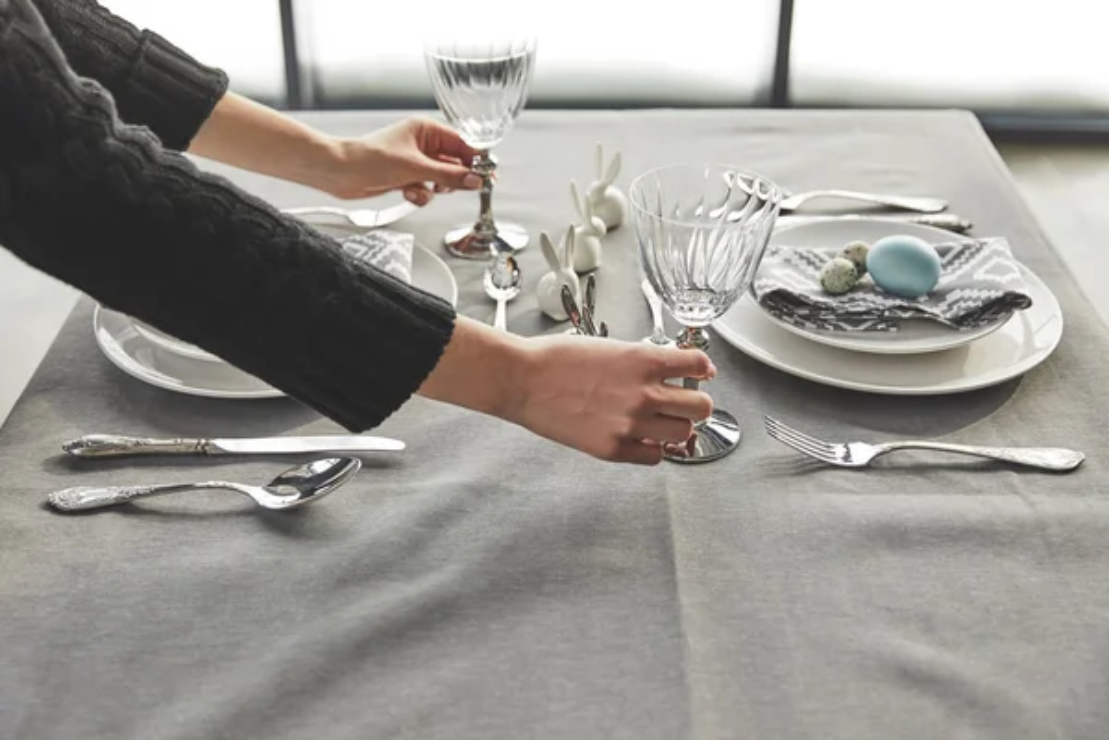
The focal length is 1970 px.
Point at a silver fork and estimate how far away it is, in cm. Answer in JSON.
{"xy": [878, 450], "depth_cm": 128.6}
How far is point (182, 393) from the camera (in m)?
1.353
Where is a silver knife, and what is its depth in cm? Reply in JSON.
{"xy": [224, 446], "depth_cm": 128.3}
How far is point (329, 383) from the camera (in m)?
1.179
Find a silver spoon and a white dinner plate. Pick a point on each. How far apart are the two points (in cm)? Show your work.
Silver spoon: pixel (265, 498), depth ≈ 123.8 cm
White dinner plate: pixel (211, 369), depth ≈ 136.7 cm
Gap in the image plane ≈ 9.9 cm
Depth gap = 136.7 - 123.8 = 12.9 cm
Straight-line distance = √(gap in the image plane² + depth gap²) = √(9.9² + 12.9²) = 16.3 cm
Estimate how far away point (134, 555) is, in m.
1.196
